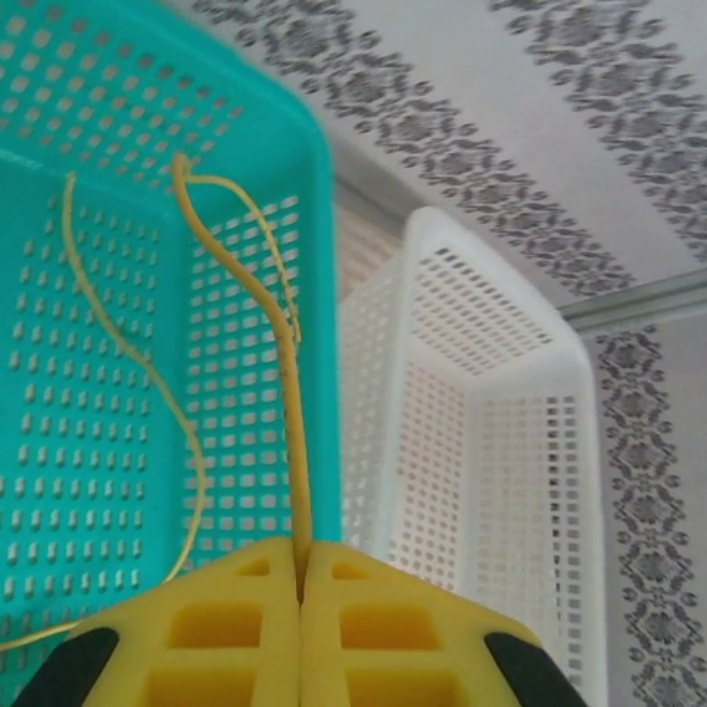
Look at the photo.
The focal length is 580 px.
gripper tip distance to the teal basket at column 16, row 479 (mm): 225
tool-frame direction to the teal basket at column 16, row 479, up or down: down
